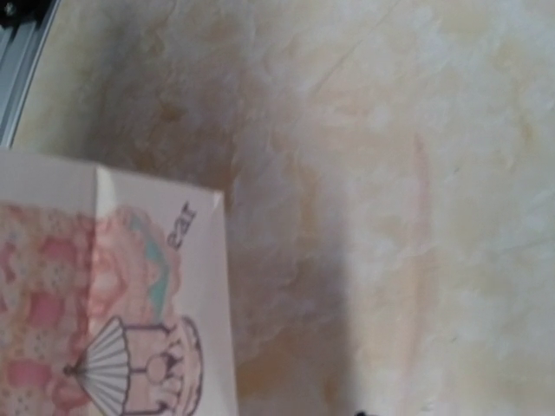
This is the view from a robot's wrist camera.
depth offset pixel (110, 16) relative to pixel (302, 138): 3 inches
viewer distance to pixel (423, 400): 8 inches
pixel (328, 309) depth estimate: 9 inches
